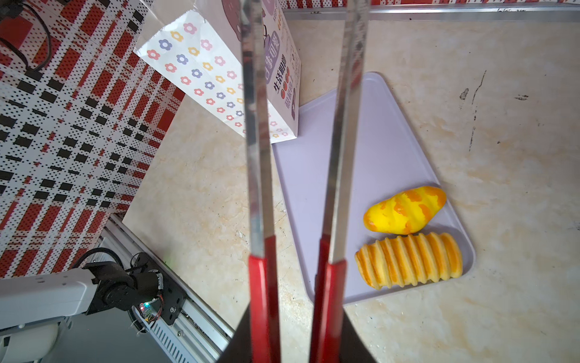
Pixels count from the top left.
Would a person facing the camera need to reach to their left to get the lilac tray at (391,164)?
yes

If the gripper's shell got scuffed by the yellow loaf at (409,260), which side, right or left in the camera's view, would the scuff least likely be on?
left

